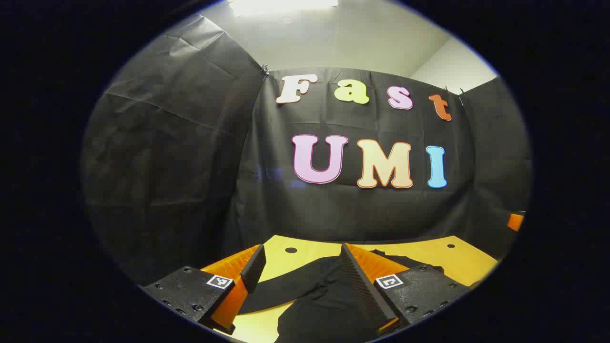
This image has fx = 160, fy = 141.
Measure how far the point at (369,212) and the point at (238,175) are from each other. [cm]
78.6
depth from camera for the point at (356,153)
[cm]
76.4
the depth at the point at (271,153), in cm?
86.7
State how much farther from the camera the point at (238,175) is than the point at (216,156). [cm]
19.1
